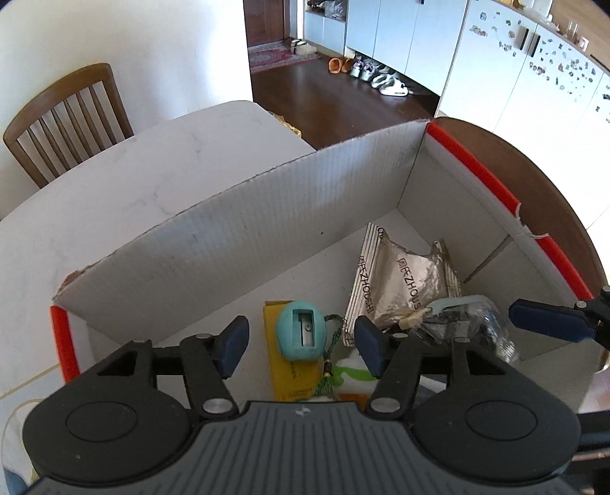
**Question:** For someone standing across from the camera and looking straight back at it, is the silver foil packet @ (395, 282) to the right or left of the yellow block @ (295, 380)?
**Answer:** left

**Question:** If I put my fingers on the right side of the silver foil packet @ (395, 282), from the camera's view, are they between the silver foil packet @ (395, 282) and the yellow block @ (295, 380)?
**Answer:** no

